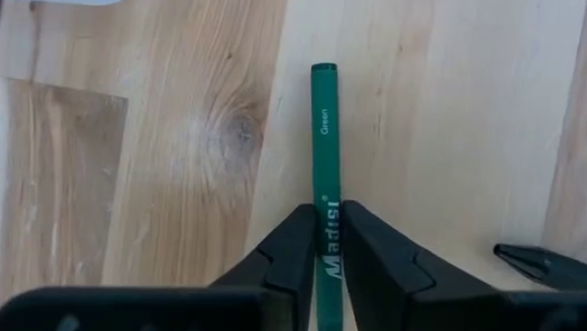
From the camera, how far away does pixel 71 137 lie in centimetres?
11.3

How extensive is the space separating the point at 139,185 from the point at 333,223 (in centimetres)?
6.0

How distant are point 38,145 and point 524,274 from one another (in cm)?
15.1

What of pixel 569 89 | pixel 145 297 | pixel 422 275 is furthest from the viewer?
pixel 569 89

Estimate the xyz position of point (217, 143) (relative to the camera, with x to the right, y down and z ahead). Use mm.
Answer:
(-23, -7, 110)

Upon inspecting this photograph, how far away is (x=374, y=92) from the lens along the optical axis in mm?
106

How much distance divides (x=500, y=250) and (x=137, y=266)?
109mm

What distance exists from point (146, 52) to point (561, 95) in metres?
0.124

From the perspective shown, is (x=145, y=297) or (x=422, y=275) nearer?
(x=145, y=297)

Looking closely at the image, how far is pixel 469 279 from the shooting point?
62 mm

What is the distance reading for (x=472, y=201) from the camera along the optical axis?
10.6 centimetres

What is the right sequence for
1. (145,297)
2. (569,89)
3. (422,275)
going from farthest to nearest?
1. (569,89)
2. (422,275)
3. (145,297)

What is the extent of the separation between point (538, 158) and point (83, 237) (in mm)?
140

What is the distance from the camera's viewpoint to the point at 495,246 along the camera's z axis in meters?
0.106

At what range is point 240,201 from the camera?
111 mm

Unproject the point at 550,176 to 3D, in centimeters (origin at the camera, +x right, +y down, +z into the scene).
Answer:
(7.5, 0.3, 10.4)

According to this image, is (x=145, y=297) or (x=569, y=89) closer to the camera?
(x=145, y=297)

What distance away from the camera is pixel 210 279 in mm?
113

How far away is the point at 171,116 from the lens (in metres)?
0.110

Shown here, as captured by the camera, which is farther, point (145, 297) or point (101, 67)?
point (101, 67)

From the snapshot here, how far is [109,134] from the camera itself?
0.367 ft

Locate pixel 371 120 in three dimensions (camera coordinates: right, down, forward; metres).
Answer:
(0.023, -0.013, 0.107)

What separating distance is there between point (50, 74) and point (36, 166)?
2.9 centimetres
